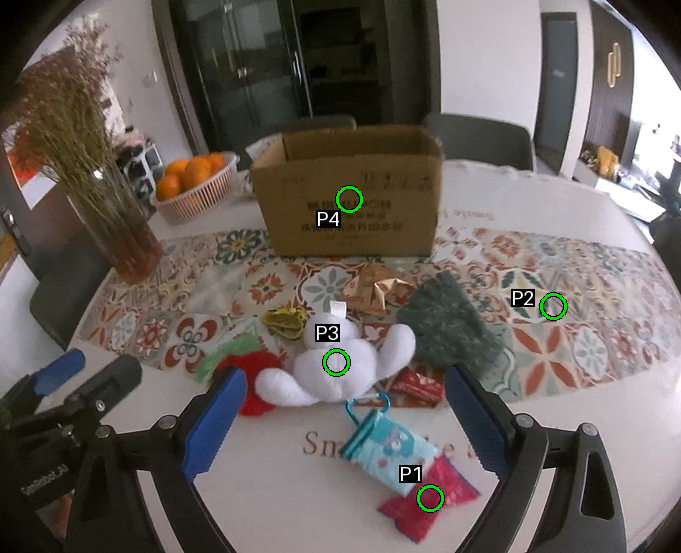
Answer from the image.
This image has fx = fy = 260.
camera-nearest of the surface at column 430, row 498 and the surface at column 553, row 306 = surface at column 430, row 498
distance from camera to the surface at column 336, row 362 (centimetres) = 22.3
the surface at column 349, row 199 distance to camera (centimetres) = 30.0
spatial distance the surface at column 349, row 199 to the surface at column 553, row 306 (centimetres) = 31.5
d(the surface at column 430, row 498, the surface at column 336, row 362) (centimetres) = 14.8
